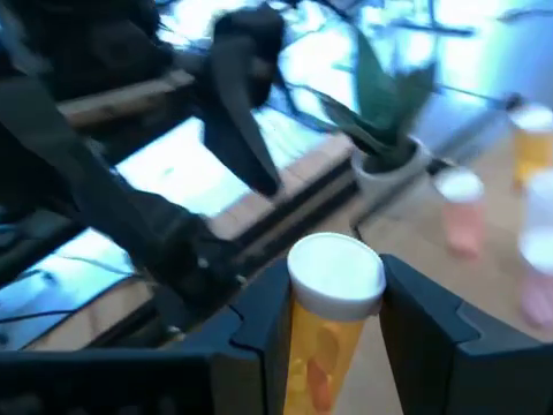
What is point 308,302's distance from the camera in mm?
90

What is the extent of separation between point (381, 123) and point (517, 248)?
0.214 metres

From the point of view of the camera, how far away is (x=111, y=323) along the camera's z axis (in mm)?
577

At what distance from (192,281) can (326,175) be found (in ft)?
0.891

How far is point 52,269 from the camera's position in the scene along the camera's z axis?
2.446 ft

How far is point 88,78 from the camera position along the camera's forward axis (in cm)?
17.2

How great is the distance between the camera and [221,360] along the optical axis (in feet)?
0.131

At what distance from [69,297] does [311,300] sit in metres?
0.685

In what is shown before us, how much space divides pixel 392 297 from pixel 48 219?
0.841 meters

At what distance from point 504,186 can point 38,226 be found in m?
0.811

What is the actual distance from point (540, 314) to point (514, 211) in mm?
99

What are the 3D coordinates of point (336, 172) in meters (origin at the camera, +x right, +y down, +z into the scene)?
(0.102, -0.059, 0.620)

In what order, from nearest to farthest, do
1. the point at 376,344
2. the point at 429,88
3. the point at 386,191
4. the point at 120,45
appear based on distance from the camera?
1. the point at 120,45
2. the point at 376,344
3. the point at 429,88
4. the point at 386,191

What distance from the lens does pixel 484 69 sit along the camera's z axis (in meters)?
2.280

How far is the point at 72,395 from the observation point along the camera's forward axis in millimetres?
37

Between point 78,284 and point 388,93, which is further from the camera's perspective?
point 78,284

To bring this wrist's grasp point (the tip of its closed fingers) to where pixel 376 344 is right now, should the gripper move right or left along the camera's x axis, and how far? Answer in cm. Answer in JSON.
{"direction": "right", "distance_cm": 9.0}

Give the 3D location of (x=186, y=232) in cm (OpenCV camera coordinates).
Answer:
(-12.1, 3.3, 51.1)

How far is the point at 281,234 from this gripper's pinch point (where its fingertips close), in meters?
0.454

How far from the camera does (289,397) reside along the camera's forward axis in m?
0.109

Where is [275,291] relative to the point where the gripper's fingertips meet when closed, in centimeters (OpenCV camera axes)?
(-1.8, -0.1, -2.7)

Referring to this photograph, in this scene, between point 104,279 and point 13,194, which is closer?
point 13,194

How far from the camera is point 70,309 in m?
0.634

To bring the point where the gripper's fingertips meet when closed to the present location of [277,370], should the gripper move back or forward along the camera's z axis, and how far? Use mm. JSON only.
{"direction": "back", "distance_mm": 34}

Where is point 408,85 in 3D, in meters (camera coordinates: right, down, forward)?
(0.159, -0.146, 0.438)

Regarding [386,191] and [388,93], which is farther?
[386,191]

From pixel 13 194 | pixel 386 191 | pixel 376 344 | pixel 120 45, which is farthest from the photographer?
pixel 386 191
